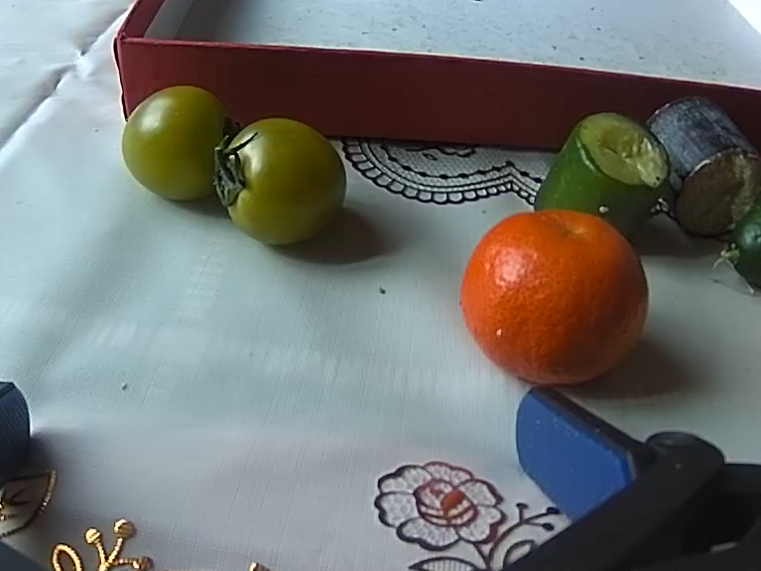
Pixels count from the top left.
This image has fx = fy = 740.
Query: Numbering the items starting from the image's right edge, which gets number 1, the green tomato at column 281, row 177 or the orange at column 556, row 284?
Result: The orange
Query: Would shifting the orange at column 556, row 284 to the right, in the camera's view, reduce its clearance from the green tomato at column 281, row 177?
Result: No
